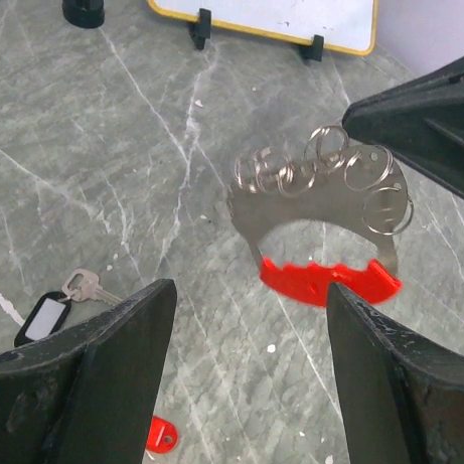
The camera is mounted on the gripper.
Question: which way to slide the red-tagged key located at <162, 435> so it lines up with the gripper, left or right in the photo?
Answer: right

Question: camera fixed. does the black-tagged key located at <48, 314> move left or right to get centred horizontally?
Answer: right

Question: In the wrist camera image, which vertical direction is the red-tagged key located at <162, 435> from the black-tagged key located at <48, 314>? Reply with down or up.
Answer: down

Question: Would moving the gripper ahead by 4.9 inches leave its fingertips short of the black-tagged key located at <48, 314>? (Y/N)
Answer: N.

